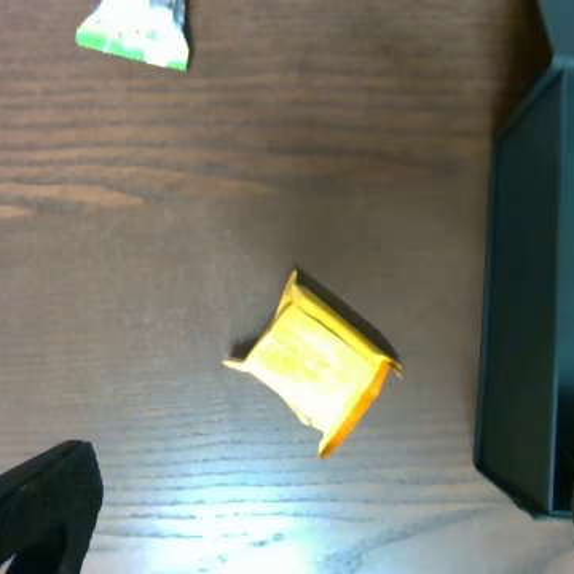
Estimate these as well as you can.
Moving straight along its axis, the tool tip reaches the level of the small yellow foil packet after 13.9 centimeters.
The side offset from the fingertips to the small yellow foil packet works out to 0.9 centimeters to the left.
